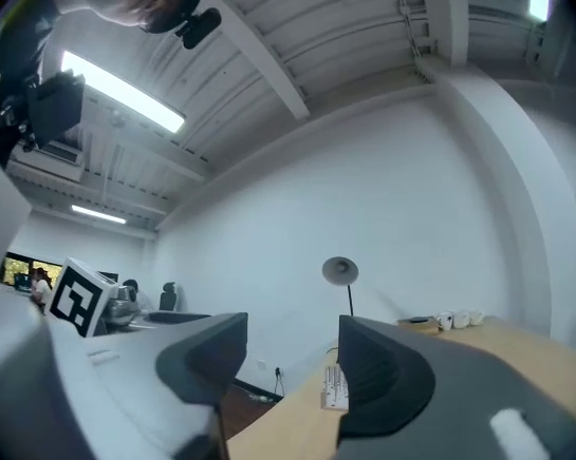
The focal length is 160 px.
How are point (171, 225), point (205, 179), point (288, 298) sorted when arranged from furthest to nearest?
point (171, 225) → point (205, 179) → point (288, 298)

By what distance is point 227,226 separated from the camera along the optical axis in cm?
182.9

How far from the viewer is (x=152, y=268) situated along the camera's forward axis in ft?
10.616

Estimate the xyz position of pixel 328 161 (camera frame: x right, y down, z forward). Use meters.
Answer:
(0.347, -0.597, 1.325)

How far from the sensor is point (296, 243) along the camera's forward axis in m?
1.285

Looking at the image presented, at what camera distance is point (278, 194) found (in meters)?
1.522

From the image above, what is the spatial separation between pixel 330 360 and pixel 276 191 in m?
1.404

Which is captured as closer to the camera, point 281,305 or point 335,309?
point 335,309

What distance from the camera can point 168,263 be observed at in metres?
2.654

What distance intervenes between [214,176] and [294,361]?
95.43 inches

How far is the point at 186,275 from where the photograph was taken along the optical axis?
2.141 m

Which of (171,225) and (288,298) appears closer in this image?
(288,298)

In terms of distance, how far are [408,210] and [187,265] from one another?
2.741 metres

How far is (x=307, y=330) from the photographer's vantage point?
104.2 centimetres

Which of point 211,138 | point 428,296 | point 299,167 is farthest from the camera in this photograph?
point 211,138

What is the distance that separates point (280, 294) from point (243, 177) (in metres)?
1.442

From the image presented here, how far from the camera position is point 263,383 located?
107.2 cm

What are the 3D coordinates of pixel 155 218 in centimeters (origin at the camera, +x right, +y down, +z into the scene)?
(-357.8, -34.8, 364.4)

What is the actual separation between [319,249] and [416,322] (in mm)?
783

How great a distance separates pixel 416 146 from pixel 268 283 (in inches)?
64.08

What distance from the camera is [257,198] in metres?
1.667

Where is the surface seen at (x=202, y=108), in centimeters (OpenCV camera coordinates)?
(-96.2, -139.4, 146.0)

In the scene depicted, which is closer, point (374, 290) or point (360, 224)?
point (374, 290)
